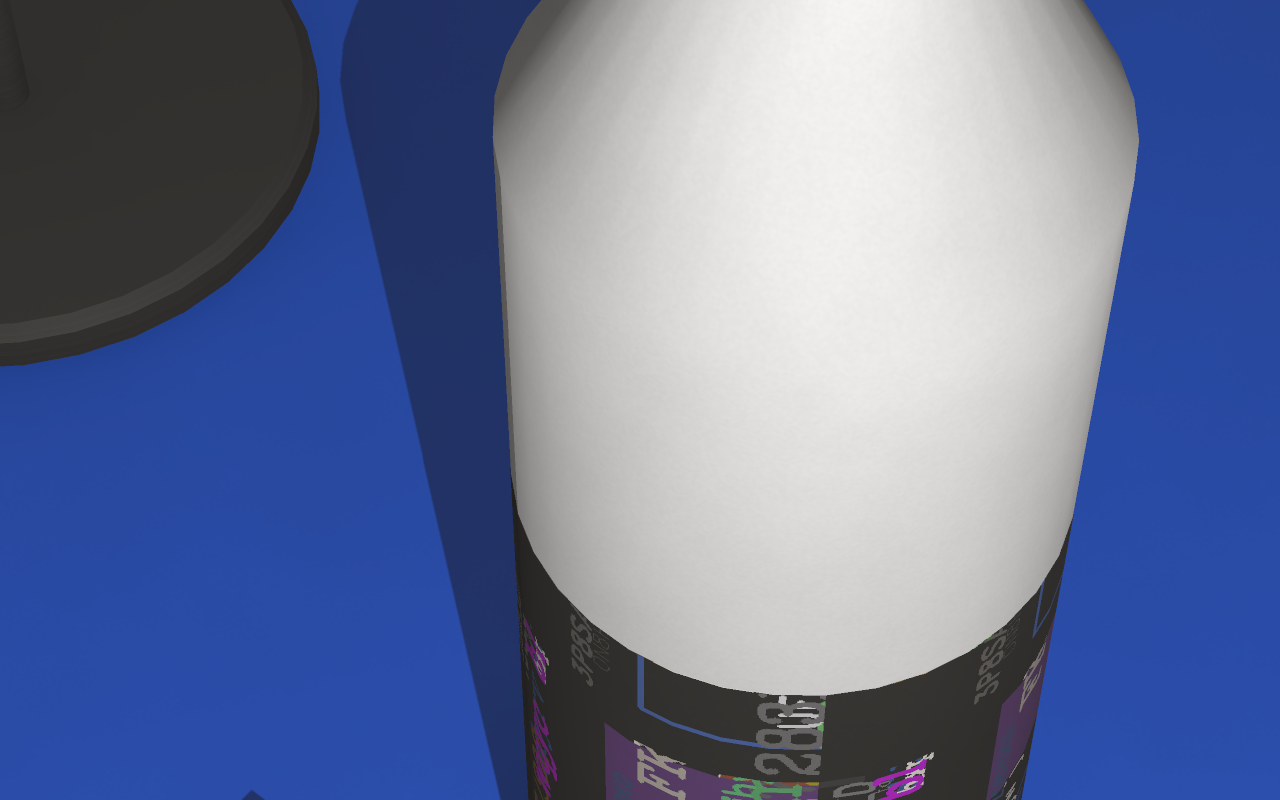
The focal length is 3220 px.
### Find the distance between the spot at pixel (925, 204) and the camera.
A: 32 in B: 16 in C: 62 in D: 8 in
B

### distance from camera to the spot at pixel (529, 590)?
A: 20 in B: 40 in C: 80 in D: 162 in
A

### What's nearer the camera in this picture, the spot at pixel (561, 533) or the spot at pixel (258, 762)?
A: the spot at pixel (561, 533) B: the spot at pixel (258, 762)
A

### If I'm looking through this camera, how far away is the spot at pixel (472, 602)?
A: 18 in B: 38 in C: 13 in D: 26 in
D

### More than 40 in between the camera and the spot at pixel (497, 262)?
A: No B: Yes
A

